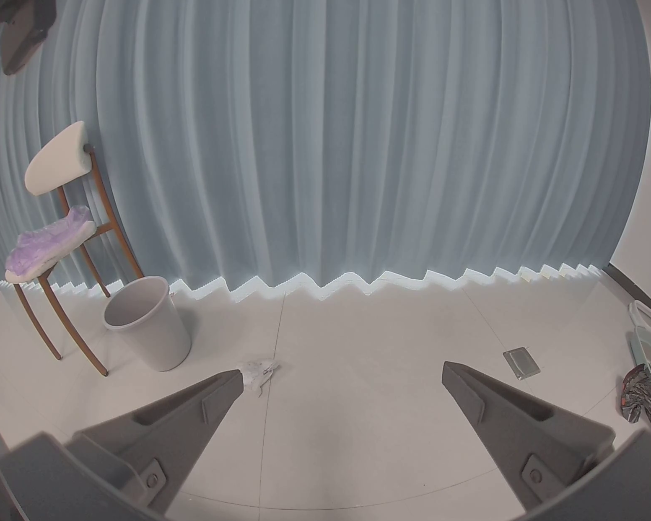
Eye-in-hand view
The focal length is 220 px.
Give me the range from the camera to the point at [299, 437]. [mm] -> 441
Could you estimate how far the point at [470, 98] is from the camera in mm? -> 534
Need depth of the point at [264, 227] from the camera. [mm] -> 751
